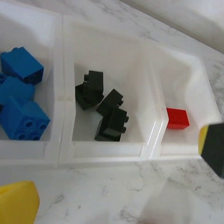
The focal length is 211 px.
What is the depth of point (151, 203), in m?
0.308
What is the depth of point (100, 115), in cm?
32.1
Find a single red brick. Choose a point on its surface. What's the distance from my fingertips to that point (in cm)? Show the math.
Where the fingertips would meet: at (143, 193), depth ~ 9.5 cm
Single red brick: at (177, 118), depth ~ 36.8 cm
Ahead = object depth - fingertip depth = 36.8 - 9.5 = 27.3 cm
Right of the fingertips ~ 6.2 cm
Down from the fingertips ~ -4.5 cm
Straight-line distance = sqrt(ahead**2 + right**2 + down**2) = sqrt(27.3**2 + 6.2**2 + (-4.5)**2) = 28.4 cm
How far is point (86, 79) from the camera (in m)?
0.281
